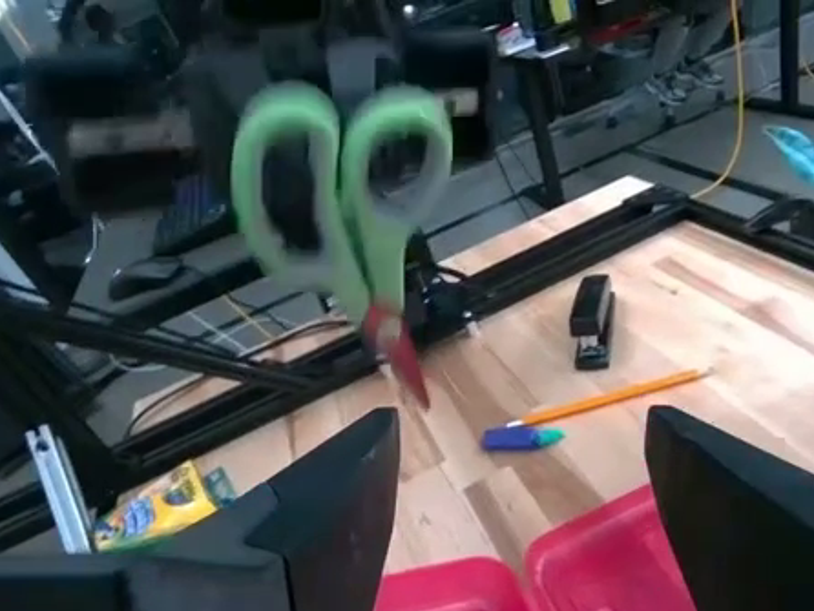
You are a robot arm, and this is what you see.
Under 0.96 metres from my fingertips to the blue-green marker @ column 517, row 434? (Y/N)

Y

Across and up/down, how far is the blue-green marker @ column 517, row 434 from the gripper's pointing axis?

right 0.024 metres / down 0.206 metres

